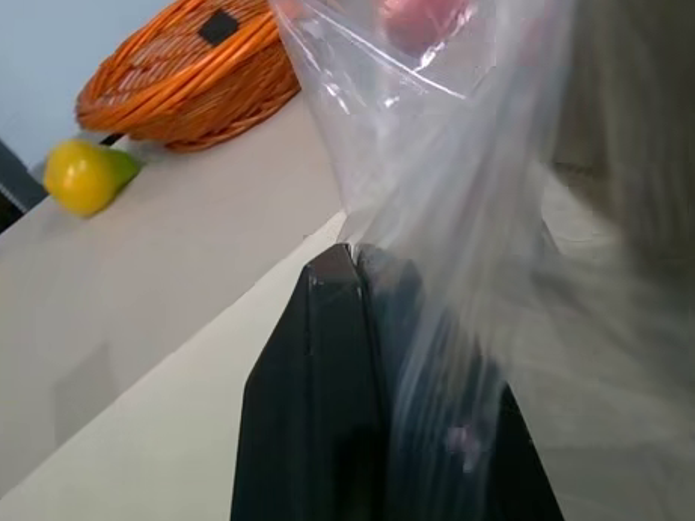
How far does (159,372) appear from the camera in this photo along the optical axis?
30.5 centimetres

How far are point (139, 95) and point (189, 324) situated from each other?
179 mm

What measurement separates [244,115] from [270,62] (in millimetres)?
50

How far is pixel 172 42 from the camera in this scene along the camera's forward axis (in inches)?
23.10

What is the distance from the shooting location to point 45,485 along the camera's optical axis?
0.288m

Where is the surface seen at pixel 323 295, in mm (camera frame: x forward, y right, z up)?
(76, -3, -4)

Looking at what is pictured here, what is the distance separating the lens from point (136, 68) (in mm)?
568

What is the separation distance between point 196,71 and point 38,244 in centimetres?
25.2

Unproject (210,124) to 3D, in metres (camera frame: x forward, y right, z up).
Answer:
(0.430, -0.101, 0.101)

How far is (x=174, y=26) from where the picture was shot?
596 millimetres

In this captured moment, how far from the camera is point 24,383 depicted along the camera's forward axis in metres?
0.365

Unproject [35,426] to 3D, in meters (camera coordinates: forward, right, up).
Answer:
(0.327, -0.176, -0.094)

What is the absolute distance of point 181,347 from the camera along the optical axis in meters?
0.309

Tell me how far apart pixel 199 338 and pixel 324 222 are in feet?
0.298

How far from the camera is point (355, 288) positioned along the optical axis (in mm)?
77

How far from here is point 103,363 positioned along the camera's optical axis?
0.336m
